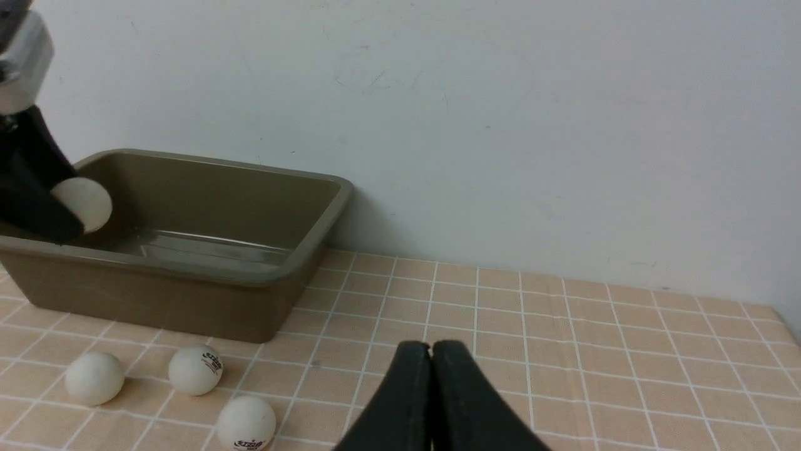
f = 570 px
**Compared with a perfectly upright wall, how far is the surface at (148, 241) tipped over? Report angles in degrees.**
88

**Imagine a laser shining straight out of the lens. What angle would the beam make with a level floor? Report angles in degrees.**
27

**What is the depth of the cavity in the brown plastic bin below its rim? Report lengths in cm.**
9.1

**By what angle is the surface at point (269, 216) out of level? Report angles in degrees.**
87

